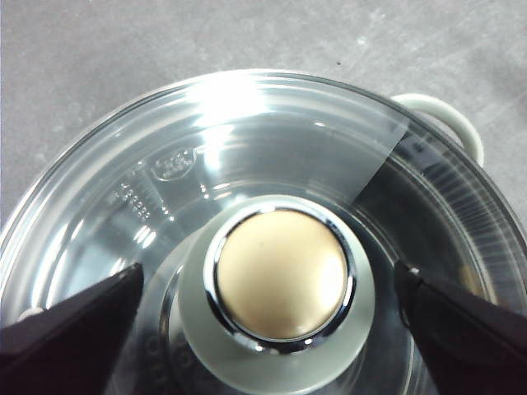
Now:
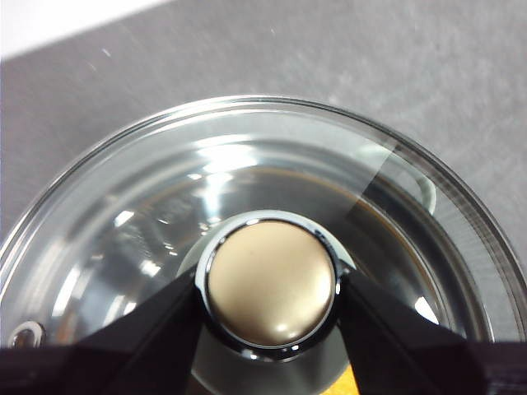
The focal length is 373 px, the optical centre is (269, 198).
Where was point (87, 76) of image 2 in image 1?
[86, 10]
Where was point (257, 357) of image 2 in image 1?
moved
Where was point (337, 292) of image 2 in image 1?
moved
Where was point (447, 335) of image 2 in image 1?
on the gripper
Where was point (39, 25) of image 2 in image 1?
out of view
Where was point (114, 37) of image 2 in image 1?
out of view
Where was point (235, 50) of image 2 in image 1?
out of view
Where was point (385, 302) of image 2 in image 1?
on the gripper
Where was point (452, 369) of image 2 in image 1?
on the gripper
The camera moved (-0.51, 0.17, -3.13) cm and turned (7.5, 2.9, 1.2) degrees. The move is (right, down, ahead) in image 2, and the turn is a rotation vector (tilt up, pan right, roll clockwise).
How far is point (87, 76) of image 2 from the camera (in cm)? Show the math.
Match in image 1: (86, 10)
Lens distortion: small
With the camera's turn undone = (86, 10) rotated by (-7.5, -2.9, -1.2) degrees = (69, 68)
Parallax in x = 69 − 87 = -18 px
Pixels from centre = 69 − 269 = -200 px
Depth = (focal length × move right − pixels from centre × move ahead) / parallax = (373 × (-0.51) − (-200) × (-3.13)) / (-18) = (-190.23 − 626) / (-18) = -816.23 / (-18) = 45.3 cm
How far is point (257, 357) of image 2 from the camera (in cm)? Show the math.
Match in image 1: it moved, so can't triangulate
Estimated depth ≈ 9.8 cm
